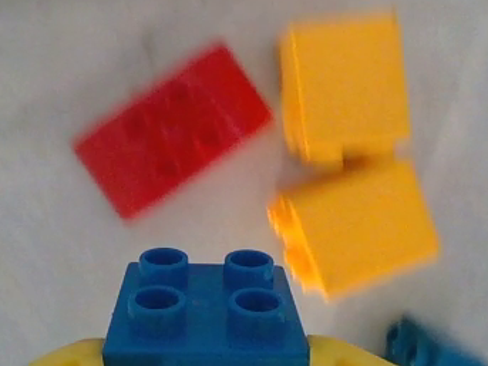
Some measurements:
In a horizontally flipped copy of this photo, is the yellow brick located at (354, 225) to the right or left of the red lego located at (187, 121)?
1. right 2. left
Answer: 2. left
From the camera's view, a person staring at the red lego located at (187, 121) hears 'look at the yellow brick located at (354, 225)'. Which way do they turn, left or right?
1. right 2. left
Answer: 1. right
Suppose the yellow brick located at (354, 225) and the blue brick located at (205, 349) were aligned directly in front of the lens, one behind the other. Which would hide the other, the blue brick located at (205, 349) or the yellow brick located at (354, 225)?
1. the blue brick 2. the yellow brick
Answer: 1. the blue brick
